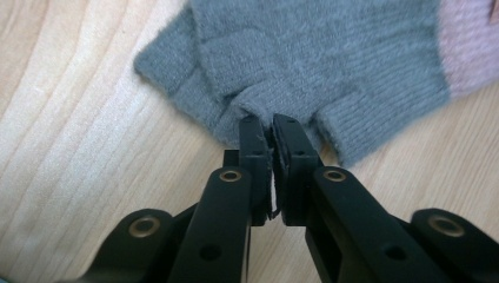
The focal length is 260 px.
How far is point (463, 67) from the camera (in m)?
0.128
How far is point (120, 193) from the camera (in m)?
0.109
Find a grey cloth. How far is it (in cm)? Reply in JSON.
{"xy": [326, 61], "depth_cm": 10.8}
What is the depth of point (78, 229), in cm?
10.5
